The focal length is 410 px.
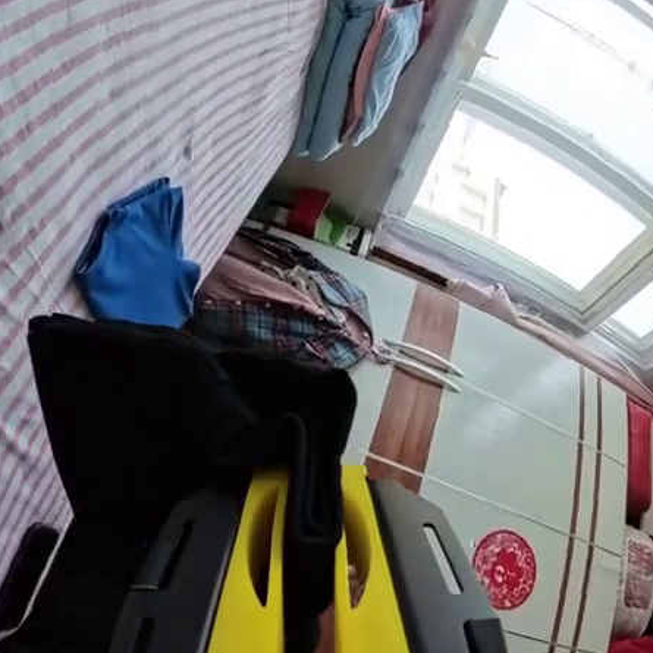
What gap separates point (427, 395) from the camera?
1696 millimetres

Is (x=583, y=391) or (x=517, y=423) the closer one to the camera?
(x=517, y=423)

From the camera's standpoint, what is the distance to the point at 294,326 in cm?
151.2

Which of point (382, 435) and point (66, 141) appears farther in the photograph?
point (382, 435)

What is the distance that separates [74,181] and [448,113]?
1.760m

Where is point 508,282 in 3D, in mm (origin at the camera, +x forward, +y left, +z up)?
(2436, -1088, 313)

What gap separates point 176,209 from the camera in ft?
2.228

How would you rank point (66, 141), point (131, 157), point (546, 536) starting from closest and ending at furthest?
point (66, 141), point (131, 157), point (546, 536)

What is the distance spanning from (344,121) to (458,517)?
146.4cm

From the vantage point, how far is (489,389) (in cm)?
179.8

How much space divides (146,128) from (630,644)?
241.5 centimetres

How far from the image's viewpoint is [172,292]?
77.2cm

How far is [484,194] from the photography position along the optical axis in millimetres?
2331

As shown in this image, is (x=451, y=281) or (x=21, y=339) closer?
(x=21, y=339)

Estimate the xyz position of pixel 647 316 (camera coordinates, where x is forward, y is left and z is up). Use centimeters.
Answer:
(246.3, -222.2, 24.2)

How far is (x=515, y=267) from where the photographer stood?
247.4 centimetres

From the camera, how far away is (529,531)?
57.17 inches

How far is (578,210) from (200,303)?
81.93 inches

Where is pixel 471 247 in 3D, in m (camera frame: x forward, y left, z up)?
(2.445, -0.854, 0.503)

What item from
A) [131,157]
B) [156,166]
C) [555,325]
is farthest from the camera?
[555,325]

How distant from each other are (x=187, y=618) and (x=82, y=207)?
0.551 m

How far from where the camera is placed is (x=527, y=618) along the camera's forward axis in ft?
4.067

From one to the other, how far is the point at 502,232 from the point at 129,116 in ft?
7.834
